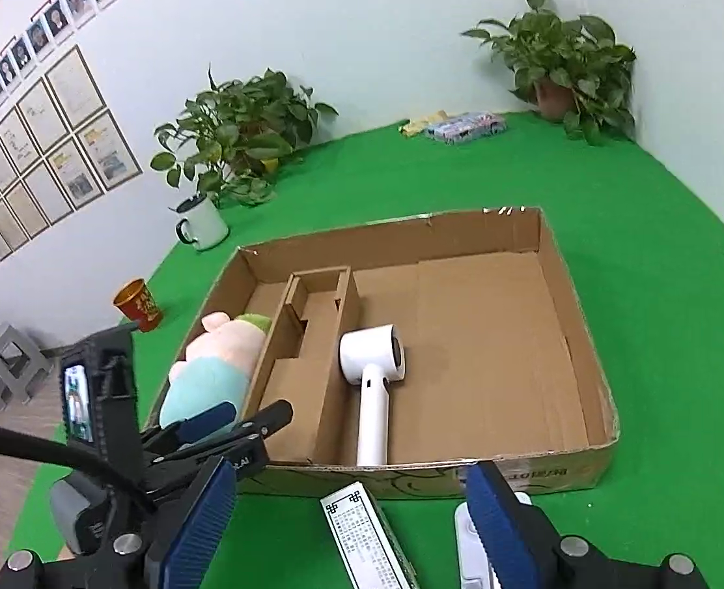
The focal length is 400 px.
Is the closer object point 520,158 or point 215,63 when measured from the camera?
point 520,158

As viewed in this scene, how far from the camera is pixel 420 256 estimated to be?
1.825ft

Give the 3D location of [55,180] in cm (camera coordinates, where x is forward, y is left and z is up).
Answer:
(141.7, 139.7, 59.6)

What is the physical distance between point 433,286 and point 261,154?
69.3cm

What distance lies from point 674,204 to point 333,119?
1010 millimetres

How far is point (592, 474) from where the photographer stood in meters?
0.25

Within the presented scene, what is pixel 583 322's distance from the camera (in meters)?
0.33

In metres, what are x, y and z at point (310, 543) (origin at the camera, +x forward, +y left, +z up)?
(0.300, 0.045, -0.215)

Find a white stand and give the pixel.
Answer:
(477, 569)

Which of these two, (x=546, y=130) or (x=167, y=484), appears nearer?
(x=167, y=484)

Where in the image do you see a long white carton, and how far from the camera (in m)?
[389, 588], 0.206 m

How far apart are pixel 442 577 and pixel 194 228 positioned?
2.635 ft

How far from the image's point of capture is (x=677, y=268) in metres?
0.43

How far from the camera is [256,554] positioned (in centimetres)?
30.2

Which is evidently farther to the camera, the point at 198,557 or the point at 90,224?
the point at 90,224

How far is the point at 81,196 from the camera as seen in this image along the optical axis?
1471 mm

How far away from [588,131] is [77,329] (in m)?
2.69

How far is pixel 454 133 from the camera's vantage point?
36.40 inches

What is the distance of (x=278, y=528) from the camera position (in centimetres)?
31.9

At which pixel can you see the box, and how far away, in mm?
[574,322], 352 mm

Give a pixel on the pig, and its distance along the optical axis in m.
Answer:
(211, 374), 0.360 m
